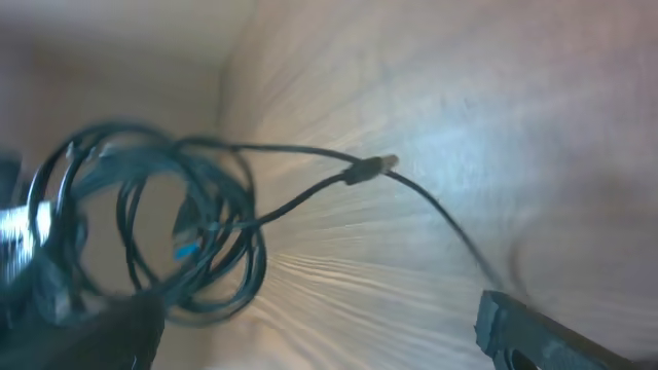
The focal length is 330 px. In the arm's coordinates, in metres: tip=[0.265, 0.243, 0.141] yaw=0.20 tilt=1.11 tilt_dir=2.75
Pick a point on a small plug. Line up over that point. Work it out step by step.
Small plug: at (376, 164)
Where the gripper would land: (576, 265)
Error right in the picture ≈ -0.163 m
Error up in the picture ≈ 0.074 m
Picture right, in the arm's axes = (cos(yaw), sin(yaw)) = (cos(0.20), sin(0.20)) = (0.980, 0.199)
Picture up, in the arm's axes = (-sin(yaw), cos(yaw)) = (-0.199, 0.980)
Move = error right * picture right + error up * picture up = -0.163 * (0.980, 0.199) + 0.074 * (-0.199, 0.980) = (-0.174, 0.040) m
Target = tip + move = (0.265, 0.243) + (-0.174, 0.040) = (0.091, 0.283) m
Distance to move = sqrt((-0.174)^2 + 0.040^2) = 0.179 m
Lined up before moving (within 0.02 m)? 0.179 >= 0.02, so no
